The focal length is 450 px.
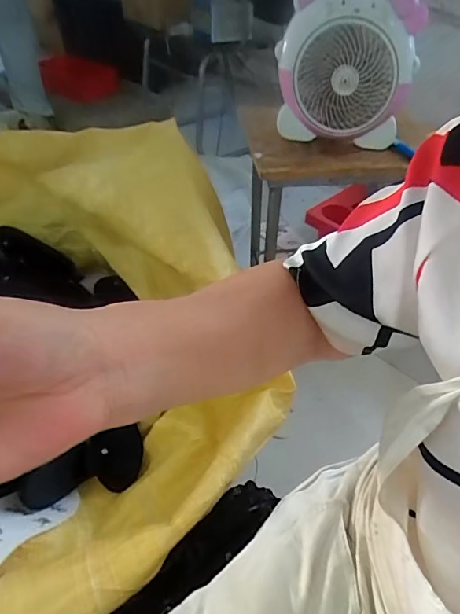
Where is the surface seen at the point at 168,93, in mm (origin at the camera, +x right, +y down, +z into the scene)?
(-299, -1076, 2368)

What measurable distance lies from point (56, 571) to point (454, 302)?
0.602 meters

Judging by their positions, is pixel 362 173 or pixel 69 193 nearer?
pixel 362 173

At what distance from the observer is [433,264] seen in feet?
0.770

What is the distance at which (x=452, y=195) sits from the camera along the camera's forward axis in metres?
0.233

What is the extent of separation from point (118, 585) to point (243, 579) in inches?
9.29

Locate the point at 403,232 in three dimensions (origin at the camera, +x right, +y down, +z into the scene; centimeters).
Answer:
(10.5, -4.5, 26.4)

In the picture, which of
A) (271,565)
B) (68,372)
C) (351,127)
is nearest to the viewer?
(68,372)

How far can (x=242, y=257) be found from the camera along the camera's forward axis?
156.2 cm

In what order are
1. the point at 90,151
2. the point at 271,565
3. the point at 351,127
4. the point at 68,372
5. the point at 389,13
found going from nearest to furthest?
the point at 68,372 < the point at 271,565 < the point at 389,13 < the point at 351,127 < the point at 90,151

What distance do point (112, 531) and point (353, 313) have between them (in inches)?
23.92

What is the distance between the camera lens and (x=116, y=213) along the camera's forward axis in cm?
89.6

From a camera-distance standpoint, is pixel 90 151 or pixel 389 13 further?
pixel 90 151

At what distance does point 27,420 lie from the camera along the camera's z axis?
0.209 m

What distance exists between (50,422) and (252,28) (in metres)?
2.127

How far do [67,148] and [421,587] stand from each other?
4.221ft

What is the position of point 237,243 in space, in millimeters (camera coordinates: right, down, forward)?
(31, -213, 1527)

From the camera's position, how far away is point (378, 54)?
82.5cm

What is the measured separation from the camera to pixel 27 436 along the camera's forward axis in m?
0.207

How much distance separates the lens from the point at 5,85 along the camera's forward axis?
88.35 inches

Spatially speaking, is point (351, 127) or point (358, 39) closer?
point (358, 39)

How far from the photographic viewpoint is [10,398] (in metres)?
0.213

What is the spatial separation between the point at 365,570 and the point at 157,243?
62.3 centimetres
